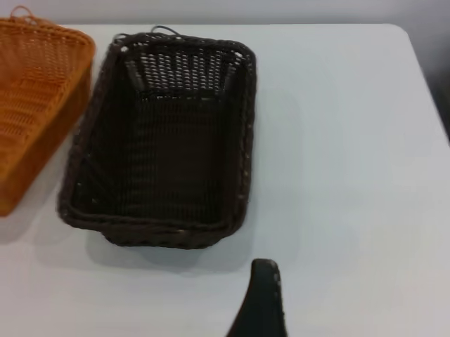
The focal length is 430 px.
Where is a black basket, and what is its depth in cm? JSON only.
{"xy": [158, 172], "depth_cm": 56.2}
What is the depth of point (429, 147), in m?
0.59
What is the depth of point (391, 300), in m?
0.47
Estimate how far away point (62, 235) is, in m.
0.52
